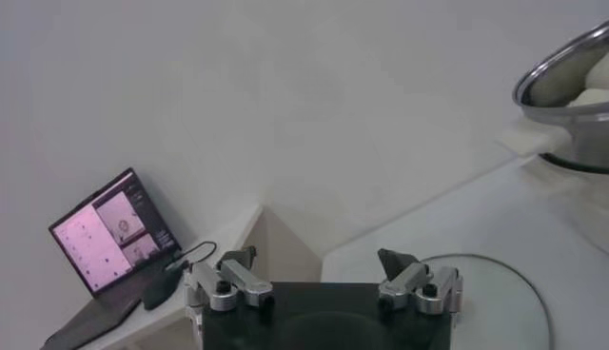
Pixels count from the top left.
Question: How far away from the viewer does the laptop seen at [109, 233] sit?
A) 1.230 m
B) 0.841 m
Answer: B

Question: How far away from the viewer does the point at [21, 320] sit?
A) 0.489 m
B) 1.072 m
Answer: B

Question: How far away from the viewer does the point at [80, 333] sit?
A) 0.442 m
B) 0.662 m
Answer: B

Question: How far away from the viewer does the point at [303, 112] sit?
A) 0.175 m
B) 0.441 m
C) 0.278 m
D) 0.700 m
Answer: D

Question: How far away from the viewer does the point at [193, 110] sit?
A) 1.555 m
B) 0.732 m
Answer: B

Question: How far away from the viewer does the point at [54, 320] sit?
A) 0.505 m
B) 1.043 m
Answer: B

